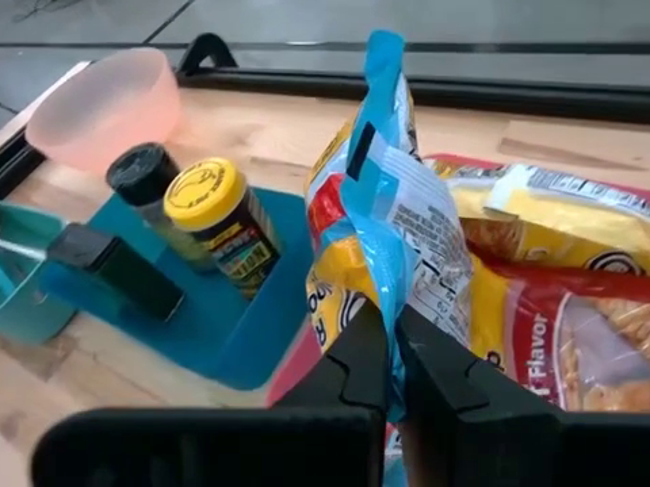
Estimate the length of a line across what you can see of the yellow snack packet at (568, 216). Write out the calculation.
Real span ≈ 3.6 cm
Edges: (561, 265), (574, 177)
Span in pixels = √((574 - 561)² + (265 - 177)²) = 89 px
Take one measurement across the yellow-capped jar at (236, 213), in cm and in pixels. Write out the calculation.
Real span ≈ 4.2 cm
Edges: (205, 245), (255, 196)
Span in pixels = √((255 - 205)² + (245 - 196)²) = 70 px
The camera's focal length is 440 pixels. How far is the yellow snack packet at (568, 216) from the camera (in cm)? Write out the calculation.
Distance = focal length · real span / span in pixels = 440 · 3.6 / 89 = 17.8 cm
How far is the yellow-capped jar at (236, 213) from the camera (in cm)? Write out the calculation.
Distance = focal length · real span / span in pixels = 440 · 4.2 / 70 = 26.4 cm
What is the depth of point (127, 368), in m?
0.332
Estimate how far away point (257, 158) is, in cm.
44.0
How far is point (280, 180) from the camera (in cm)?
41.1
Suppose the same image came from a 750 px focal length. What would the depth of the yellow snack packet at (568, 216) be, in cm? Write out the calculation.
Distance = focal length · real span / span in pixels = 750 · 3.6 / 89 = 30.3 cm
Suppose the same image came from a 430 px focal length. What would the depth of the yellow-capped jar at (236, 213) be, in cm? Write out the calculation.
Distance = focal length · real span / span in pixels = 430 · 4.2 / 70 = 25.8 cm
